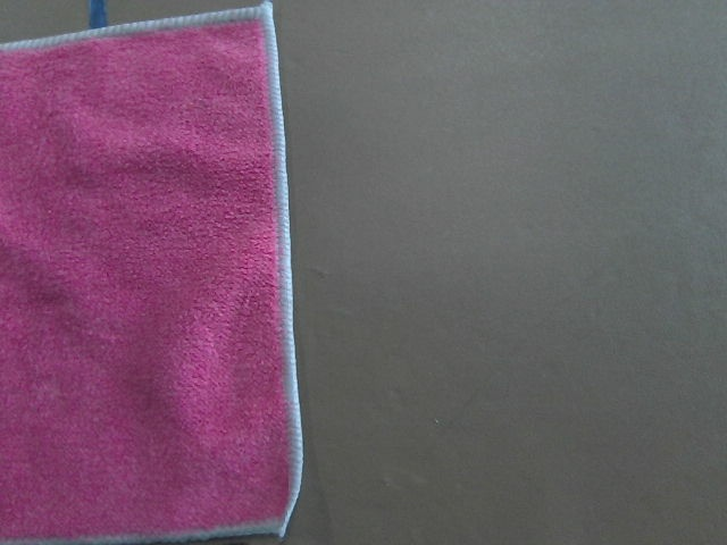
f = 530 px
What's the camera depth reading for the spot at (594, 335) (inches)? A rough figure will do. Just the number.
9

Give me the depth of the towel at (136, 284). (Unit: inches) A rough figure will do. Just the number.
9

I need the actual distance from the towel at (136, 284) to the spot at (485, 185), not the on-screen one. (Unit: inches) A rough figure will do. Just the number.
6

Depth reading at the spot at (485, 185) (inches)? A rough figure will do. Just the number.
9

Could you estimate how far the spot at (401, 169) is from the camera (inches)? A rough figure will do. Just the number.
9

